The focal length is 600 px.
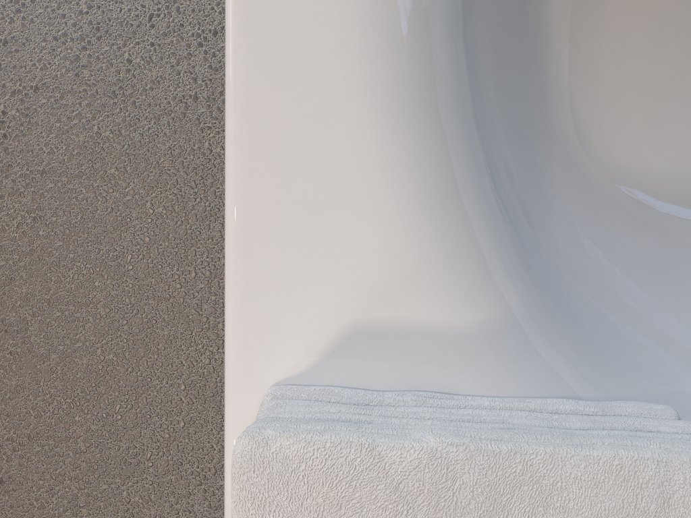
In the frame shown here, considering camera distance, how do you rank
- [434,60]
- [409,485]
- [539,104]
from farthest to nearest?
[539,104]
[434,60]
[409,485]

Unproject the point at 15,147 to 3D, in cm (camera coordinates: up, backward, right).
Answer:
(17, -96, -53)

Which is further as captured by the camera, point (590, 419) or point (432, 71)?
point (432, 71)

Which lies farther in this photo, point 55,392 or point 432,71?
point 55,392

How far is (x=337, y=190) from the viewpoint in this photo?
46cm

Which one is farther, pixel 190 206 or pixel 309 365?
pixel 190 206

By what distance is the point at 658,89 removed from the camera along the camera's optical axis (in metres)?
0.94

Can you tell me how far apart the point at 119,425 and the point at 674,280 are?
86 centimetres

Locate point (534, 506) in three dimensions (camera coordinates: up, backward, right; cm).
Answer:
(-14, -33, 10)

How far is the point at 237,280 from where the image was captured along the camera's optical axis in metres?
0.46

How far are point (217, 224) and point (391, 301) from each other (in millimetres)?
566

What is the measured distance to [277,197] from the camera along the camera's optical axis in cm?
46

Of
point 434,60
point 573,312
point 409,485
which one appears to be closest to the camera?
point 409,485

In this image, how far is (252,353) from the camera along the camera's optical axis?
1.49ft

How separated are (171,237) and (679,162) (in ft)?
2.66

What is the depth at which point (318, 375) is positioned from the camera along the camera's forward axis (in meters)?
0.46

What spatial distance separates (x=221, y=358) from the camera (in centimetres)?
96

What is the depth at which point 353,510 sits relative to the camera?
12.8 inches

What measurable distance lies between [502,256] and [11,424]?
852 mm

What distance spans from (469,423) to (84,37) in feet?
2.93

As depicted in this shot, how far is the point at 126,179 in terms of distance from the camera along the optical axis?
96cm

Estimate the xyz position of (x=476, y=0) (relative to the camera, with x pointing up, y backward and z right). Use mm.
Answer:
(306, -723, 158)

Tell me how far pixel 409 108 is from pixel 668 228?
627mm
